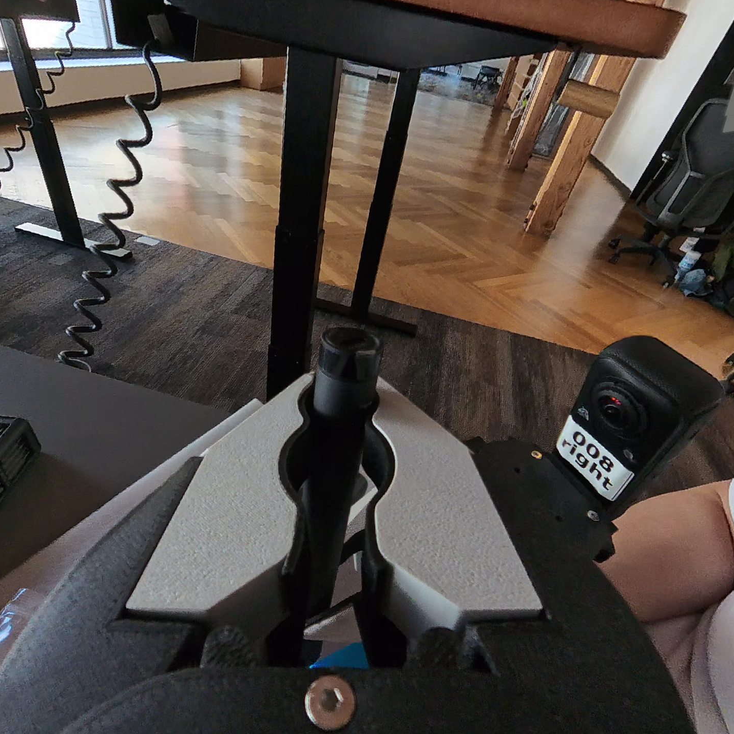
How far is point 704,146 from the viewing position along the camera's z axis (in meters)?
2.956

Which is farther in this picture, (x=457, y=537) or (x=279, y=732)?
(x=457, y=537)

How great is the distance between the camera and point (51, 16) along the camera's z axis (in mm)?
1345

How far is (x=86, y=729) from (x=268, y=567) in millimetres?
30

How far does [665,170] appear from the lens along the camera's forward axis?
362.9 cm

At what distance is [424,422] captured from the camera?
0.347 feet

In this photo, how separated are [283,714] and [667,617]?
0.378 metres

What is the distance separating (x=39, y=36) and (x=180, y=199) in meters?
2.539

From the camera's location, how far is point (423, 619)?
64mm

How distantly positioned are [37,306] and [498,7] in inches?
71.98

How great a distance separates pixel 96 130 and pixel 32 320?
285.4 cm

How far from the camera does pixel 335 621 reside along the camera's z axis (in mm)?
146

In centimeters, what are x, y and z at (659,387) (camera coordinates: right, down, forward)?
(11.1, 1.0, 16.6)

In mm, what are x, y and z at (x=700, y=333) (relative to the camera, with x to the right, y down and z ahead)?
(1940, -165, 2597)

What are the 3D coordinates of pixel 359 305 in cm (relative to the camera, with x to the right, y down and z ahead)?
(-4.9, -25.8, 191.9)

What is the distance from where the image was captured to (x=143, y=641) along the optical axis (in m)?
0.054

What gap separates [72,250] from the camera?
1976 millimetres

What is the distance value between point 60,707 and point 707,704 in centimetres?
34.5

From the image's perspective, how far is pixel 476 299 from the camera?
2.367 meters
